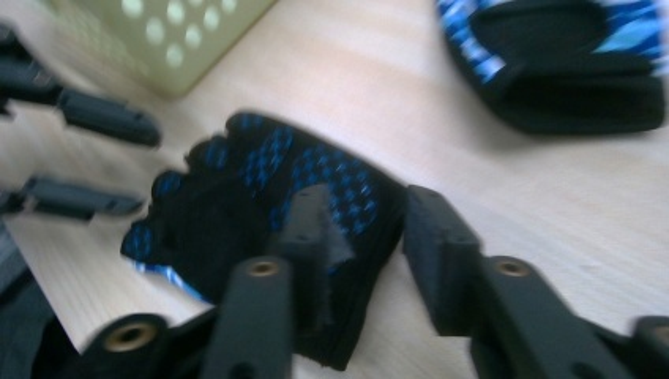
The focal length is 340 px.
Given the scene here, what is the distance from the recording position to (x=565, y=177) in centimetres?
13.0

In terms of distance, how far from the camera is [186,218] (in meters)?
0.136

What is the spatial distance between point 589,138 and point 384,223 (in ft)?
0.304

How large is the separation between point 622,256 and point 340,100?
0.427 feet

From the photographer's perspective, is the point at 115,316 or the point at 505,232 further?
the point at 115,316

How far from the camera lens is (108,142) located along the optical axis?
0.205 m

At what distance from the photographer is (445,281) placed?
7.1 cm

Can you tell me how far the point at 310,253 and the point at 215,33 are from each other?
0.177 metres

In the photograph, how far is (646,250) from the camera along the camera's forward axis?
0.371 ft

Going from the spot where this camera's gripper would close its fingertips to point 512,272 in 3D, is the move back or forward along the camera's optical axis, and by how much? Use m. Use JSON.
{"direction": "back", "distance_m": 0.046}

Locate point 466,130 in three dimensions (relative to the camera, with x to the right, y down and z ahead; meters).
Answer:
(0.058, -0.026, 0.149)

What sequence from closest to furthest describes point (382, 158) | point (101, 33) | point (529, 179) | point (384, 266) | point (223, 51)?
point (384, 266) → point (529, 179) → point (382, 158) → point (101, 33) → point (223, 51)

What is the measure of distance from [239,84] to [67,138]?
12.1cm

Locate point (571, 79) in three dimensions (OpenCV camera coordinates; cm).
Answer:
(8.7, -4.0, 12.4)

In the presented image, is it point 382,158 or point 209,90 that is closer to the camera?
point 382,158

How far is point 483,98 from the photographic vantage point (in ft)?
0.427

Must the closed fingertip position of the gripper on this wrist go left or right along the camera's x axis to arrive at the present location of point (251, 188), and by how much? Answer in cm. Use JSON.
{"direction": "left", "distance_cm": 4.3}

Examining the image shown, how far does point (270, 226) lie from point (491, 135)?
9.9 centimetres

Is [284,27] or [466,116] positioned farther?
[284,27]

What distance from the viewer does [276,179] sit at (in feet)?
0.463

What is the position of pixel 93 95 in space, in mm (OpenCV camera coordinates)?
(-105, -41, 149)

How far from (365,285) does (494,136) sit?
0.287 ft

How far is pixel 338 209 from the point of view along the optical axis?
0.397 ft

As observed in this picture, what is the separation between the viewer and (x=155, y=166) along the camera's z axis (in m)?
0.186

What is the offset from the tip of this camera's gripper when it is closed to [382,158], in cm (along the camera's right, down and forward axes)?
(1.3, -2.0, 4.1)

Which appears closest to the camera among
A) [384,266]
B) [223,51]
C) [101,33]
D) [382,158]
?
[384,266]

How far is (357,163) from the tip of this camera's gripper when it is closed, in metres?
0.024
